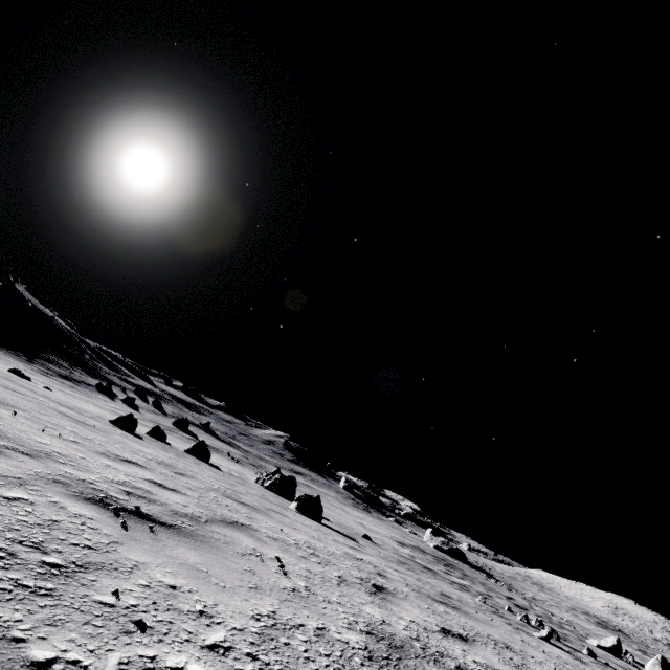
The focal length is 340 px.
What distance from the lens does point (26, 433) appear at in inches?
152

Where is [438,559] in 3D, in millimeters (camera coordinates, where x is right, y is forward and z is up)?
(9345, 30359, -20350)

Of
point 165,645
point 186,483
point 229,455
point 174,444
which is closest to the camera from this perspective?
point 165,645

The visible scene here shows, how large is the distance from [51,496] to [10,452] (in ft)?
3.23

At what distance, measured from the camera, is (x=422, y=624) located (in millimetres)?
3754

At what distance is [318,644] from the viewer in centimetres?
206

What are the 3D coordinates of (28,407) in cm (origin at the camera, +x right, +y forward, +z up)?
(-531, 580, -126)

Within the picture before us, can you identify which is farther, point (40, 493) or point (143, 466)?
point (143, 466)

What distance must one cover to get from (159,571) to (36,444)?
2.69 metres

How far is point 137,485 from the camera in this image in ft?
13.0

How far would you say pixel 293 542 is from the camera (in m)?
4.99

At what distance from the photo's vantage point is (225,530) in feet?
12.5

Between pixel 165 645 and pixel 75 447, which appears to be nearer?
pixel 165 645

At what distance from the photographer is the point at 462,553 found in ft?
175

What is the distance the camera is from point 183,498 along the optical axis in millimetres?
4426

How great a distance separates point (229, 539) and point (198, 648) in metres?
2.22

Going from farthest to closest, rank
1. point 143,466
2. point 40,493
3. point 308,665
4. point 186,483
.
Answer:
1. point 186,483
2. point 143,466
3. point 40,493
4. point 308,665

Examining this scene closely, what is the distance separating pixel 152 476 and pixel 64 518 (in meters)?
3.05

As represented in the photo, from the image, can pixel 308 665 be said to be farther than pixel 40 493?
No

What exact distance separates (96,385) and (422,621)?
42671 millimetres

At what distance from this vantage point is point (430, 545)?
53.8m

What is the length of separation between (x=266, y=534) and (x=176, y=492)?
4.50ft

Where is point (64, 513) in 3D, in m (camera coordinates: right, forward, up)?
(-1.79, 2.22, -1.18)
